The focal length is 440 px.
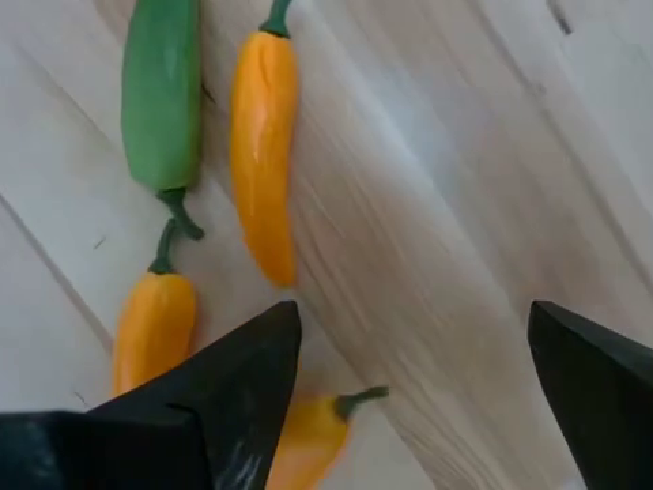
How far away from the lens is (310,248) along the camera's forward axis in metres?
0.110

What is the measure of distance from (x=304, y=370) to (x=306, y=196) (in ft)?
0.143

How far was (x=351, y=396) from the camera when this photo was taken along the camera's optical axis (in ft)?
0.367

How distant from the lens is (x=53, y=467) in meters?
0.039

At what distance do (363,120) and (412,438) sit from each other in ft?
0.268

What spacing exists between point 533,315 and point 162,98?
0.096 meters

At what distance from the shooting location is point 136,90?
98mm

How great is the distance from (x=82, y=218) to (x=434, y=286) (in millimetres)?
87

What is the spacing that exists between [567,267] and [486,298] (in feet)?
0.075

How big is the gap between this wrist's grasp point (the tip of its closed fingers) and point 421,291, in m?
0.008

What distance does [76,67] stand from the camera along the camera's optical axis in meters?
0.109

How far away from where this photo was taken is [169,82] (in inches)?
3.86

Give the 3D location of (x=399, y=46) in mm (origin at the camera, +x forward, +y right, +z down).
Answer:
(106, 18, -48)

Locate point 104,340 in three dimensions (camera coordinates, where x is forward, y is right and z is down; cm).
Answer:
(11.3, -5.4, 2.3)

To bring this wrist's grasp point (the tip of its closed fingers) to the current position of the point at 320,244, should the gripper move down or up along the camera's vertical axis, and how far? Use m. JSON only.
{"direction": "up", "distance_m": 0.019}

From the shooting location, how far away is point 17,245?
11.3 centimetres

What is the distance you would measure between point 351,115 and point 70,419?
0.285 feet

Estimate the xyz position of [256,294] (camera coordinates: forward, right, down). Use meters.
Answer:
(0.111, -0.017, 0.012)

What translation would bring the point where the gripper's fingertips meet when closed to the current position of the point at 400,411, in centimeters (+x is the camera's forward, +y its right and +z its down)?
(0.5, -0.3, 2.4)

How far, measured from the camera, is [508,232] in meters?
0.108

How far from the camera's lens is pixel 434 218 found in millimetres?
108

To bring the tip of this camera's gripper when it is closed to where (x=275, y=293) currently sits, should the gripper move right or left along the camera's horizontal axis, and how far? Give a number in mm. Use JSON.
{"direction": "left", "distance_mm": 34}
